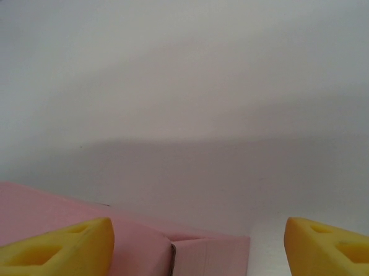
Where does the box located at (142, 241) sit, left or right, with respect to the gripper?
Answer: left
